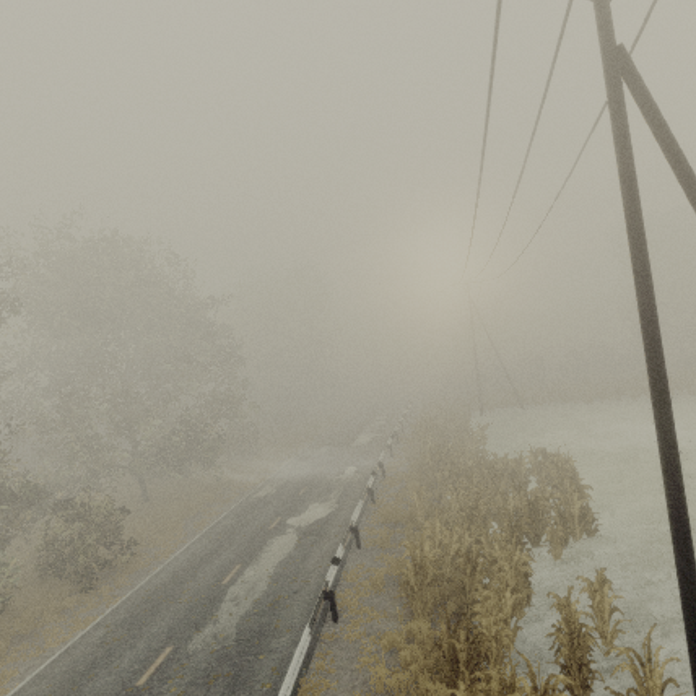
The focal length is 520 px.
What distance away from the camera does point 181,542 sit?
24.2 m

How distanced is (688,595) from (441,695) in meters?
4.94

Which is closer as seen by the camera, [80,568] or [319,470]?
[80,568]

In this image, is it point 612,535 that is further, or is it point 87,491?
point 87,491

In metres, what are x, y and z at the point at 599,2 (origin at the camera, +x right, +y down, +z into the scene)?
(3.58, -4.89, 7.00)

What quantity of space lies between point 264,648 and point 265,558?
613 centimetres

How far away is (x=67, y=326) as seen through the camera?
3109cm

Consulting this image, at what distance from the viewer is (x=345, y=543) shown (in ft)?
58.6

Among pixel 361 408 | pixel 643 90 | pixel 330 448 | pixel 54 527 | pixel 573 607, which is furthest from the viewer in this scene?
pixel 361 408

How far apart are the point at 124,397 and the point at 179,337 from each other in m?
4.75

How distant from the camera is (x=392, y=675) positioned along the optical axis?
405 inches

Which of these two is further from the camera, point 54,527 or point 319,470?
point 319,470

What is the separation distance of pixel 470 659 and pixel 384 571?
22.2 ft

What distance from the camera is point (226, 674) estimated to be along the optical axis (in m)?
12.2

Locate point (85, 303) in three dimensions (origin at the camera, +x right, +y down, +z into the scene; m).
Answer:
(-13.49, -2.29, 28.95)

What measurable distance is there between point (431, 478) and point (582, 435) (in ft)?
43.1

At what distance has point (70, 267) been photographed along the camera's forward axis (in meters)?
30.3

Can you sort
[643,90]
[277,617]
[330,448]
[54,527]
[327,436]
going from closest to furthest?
[643,90]
[277,617]
[54,527]
[330,448]
[327,436]
